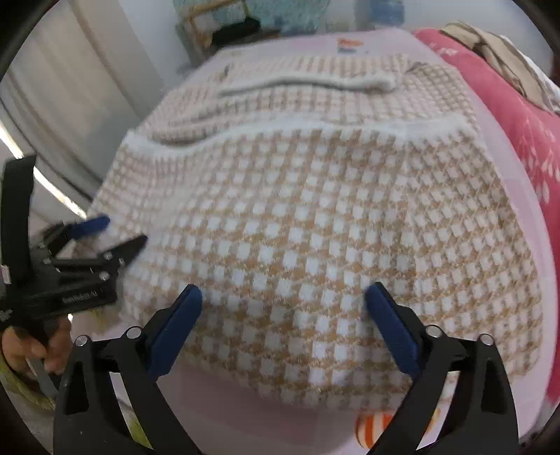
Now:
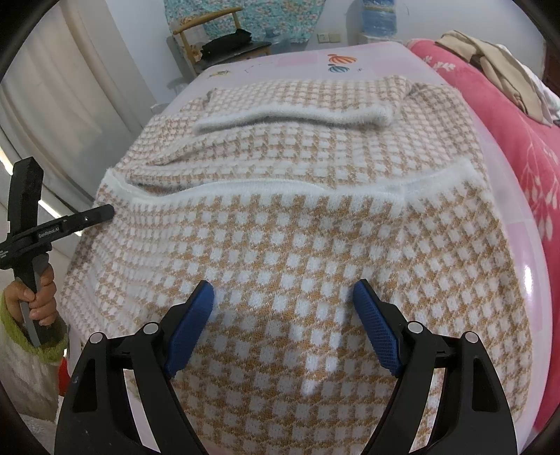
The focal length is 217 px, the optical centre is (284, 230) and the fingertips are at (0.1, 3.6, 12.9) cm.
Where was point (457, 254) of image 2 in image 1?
[457, 189]
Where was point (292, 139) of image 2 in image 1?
[307, 97]
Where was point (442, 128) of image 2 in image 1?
[440, 97]
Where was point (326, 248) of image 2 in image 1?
[340, 174]
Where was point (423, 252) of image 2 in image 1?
[426, 184]
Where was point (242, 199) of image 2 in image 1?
[265, 134]
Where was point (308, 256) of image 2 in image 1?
[324, 179]
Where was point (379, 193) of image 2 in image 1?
[384, 129]
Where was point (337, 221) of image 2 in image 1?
[350, 150]
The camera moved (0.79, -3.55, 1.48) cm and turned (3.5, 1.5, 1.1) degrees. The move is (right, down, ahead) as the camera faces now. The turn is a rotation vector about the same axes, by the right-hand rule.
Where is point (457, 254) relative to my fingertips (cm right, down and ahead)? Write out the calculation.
Same point in image 1: (457, 189)
Lens distortion: too large to triangulate
Depth ~ 10.2 cm
Right of the camera ~ 10.7 cm
Down from the camera ~ 1.5 cm
Offset = (right, down, depth) - fingertips = (10.7, 1.5, 10.2) - (0.1, 3.6, 12.9) = (10.6, -2.1, -2.7) cm
Would the fingertips close on that exact spot? no
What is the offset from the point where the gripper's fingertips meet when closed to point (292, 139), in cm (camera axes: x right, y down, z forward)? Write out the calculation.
Same point in image 1: (307, 97)
Lens distortion: too large to triangulate
Depth ~ 14.7 cm
Right of the camera ~ 0.5 cm
Down from the camera ~ -6.6 cm
Offset = (right, down, depth) - fingertips = (0.5, -6.6, 14.7) - (0.1, 3.6, 12.9) = (0.4, -10.2, 1.8) cm
Would the fingertips close on that exact spot? no
